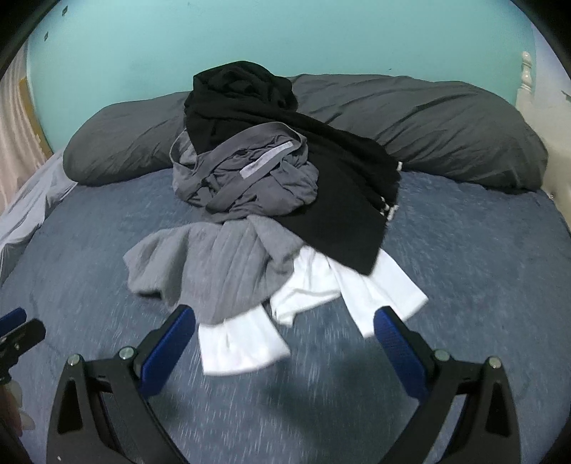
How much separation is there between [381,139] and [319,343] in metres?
0.42

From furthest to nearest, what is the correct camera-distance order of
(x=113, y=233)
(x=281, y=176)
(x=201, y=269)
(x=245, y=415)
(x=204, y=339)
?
1. (x=113, y=233)
2. (x=281, y=176)
3. (x=201, y=269)
4. (x=204, y=339)
5. (x=245, y=415)

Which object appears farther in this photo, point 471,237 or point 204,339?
point 471,237

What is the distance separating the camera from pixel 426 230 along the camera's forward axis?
334mm

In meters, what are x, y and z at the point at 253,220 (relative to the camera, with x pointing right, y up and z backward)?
(-0.044, 0.036, -0.306)

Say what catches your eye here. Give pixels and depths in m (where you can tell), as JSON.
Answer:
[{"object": "teal wall", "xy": [321, 36]}, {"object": "white garment", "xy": [246, 343], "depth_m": 0.235}]

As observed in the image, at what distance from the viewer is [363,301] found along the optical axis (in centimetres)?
26.3

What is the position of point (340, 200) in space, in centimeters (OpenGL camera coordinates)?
(8.4, 6.7, -31.7)

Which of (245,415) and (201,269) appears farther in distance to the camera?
(201,269)

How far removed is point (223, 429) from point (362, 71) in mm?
894

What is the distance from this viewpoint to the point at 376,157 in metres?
0.38

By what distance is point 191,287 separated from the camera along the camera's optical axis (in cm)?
27.7

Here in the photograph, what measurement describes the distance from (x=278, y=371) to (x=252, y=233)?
18.1 cm

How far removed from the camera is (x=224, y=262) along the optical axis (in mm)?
282

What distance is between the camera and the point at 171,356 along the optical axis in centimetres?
8.1

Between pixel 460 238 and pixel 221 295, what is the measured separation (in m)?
0.41

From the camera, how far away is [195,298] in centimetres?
27.0

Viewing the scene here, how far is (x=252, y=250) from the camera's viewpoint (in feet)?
0.95
